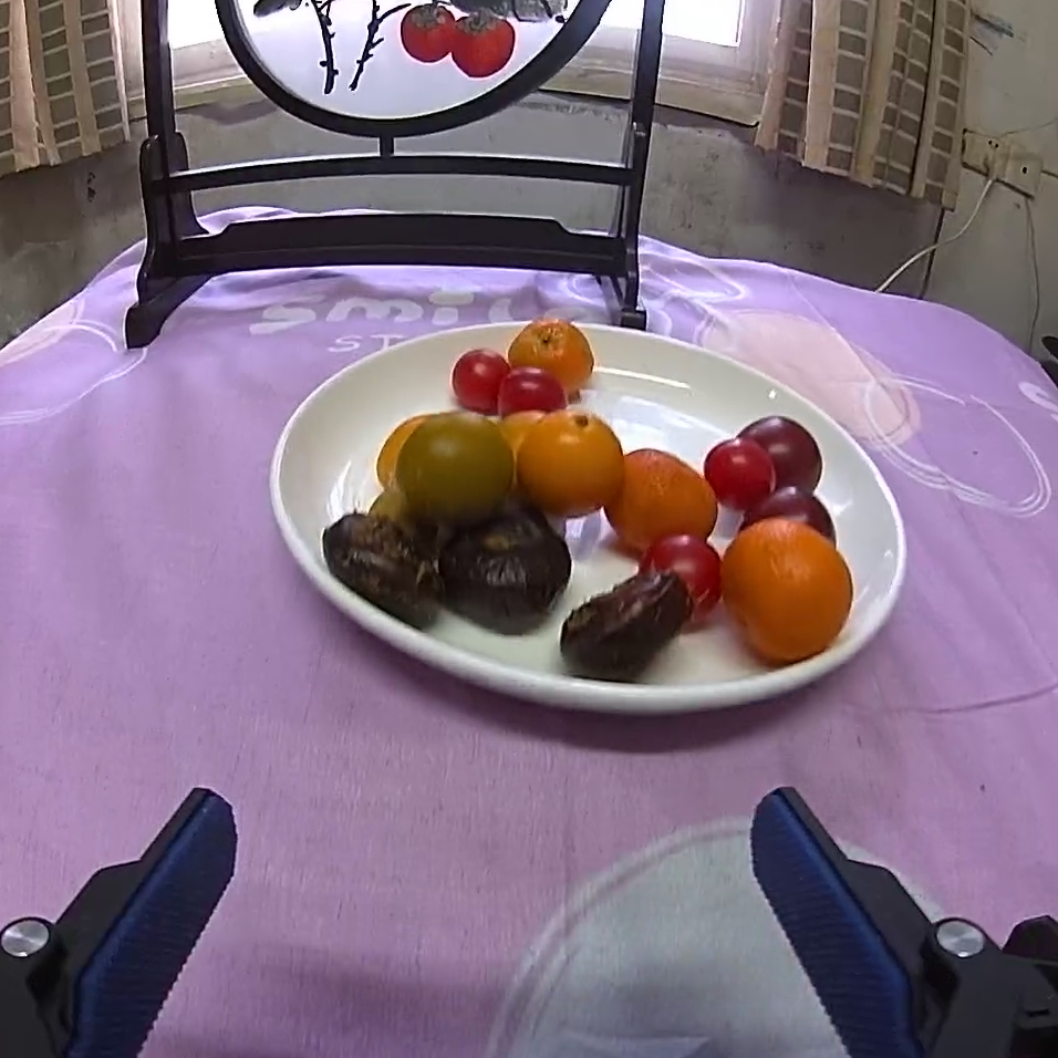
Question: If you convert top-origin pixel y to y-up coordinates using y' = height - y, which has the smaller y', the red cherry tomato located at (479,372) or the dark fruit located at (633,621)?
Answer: the dark fruit

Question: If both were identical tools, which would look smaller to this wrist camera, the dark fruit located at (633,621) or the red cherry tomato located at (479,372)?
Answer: the red cherry tomato

